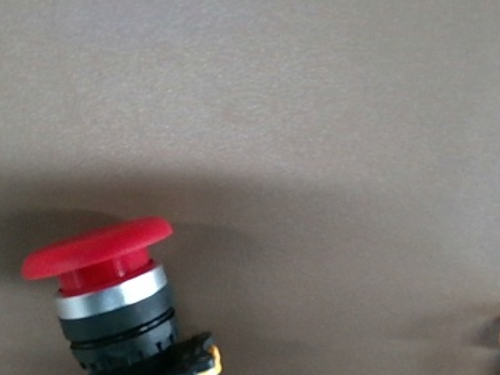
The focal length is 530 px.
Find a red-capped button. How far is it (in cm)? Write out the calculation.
Pixel: (102, 258)
Edges: (42, 278), (169, 235)
Apparent size = √((169 - 42)² + (278 - 235)²) = 134 px
Physical size ≈ 3.3 cm
Distance = focal length × physical size / apparent size = 530 × 3.3 / 134 = 13.1 cm
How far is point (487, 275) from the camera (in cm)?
16.3
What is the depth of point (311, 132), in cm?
15.0
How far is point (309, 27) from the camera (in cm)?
14.4
